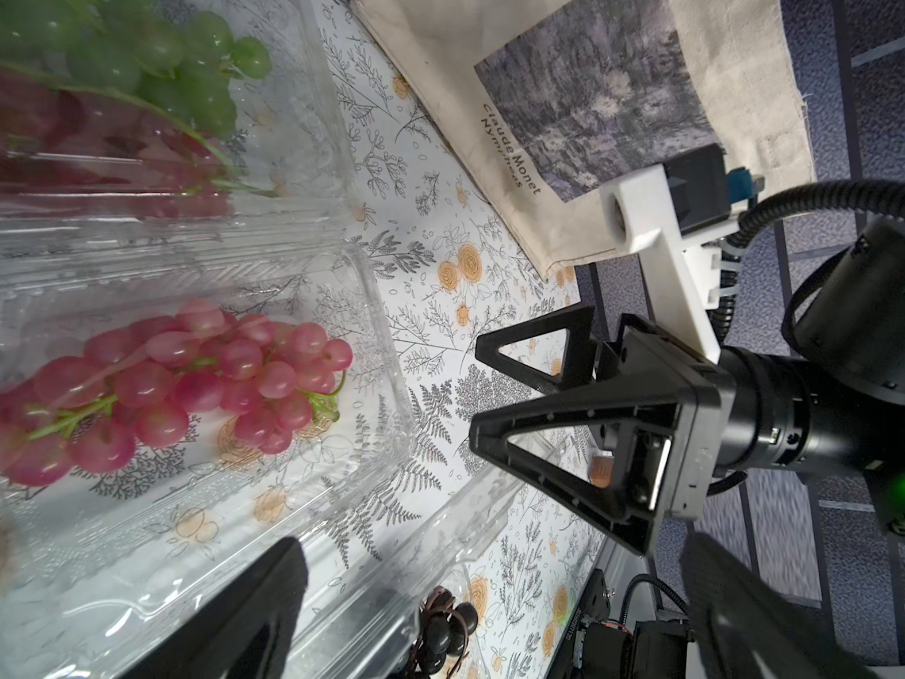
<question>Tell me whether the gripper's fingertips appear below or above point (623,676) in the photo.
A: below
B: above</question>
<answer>B</answer>
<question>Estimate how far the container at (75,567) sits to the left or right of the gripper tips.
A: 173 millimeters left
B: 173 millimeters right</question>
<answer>A</answer>
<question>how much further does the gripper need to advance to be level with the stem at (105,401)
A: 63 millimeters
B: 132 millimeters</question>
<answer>A</answer>
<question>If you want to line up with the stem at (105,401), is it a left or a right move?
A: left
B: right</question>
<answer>A</answer>
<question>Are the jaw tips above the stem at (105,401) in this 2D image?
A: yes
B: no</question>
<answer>B</answer>
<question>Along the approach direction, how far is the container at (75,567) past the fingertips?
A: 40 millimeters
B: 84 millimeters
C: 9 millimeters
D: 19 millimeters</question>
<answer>A</answer>
